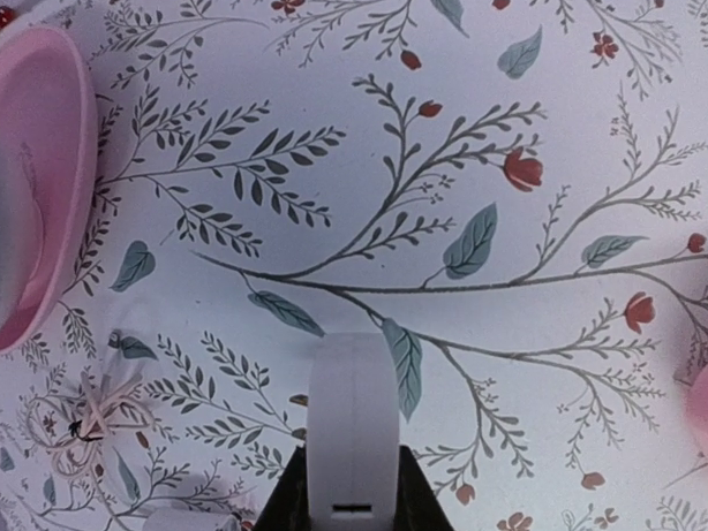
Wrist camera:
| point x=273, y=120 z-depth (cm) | 15.3 |
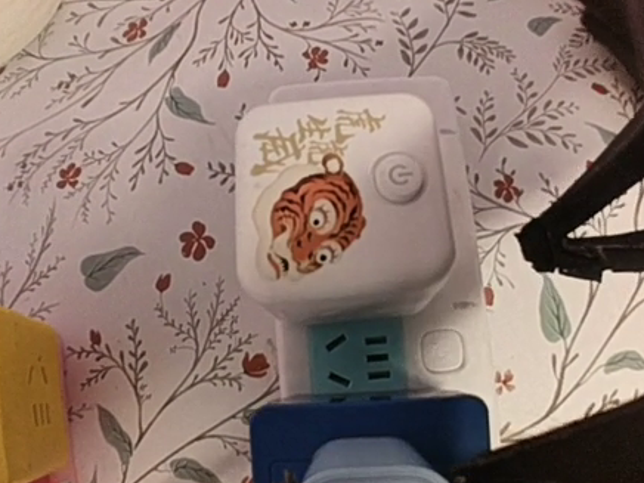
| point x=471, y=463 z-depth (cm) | 9.2 |
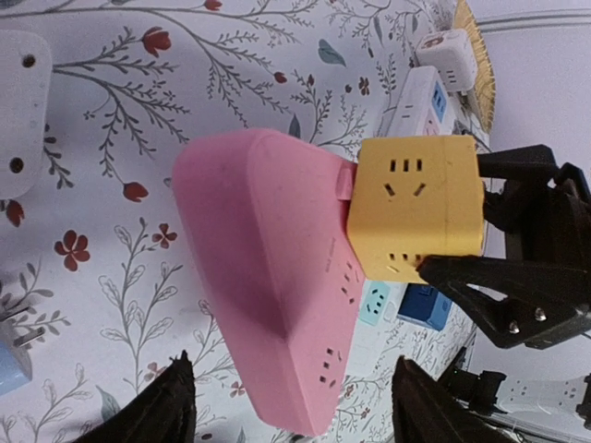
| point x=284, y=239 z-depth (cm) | 8.9 |
